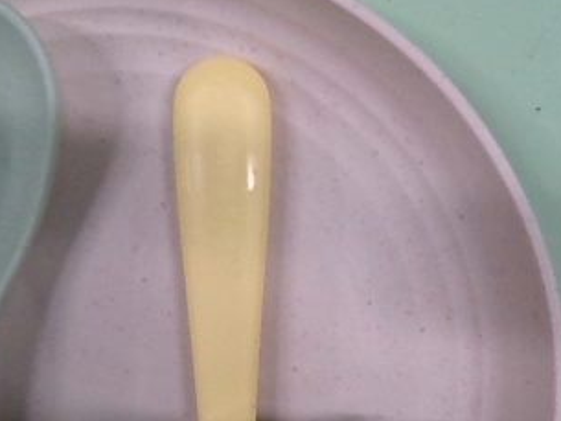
Input: Can you tell how far the plate at (389, 252) is from the camera?
A. 320 millimeters
B. 169 millimeters
Output: B. 169 millimeters
Input: How far does the fork at (223, 252) lie from the point of view of this shot?
A. 162 millimeters
B. 1034 millimeters
C. 557 millimeters
D. 300 millimeters
Output: A. 162 millimeters
Input: If I'm looking through this camera, how far away is the surface at (374, 350)?
A. 170 millimeters
B. 333 millimeters
C. 87 millimeters
D. 654 millimeters
Output: A. 170 millimeters
Input: At what distance from the camera does the surface at (210, 217) appear?
A. 46 millimeters
B. 161 millimeters
C. 86 millimeters
D. 302 millimeters
Output: B. 161 millimeters
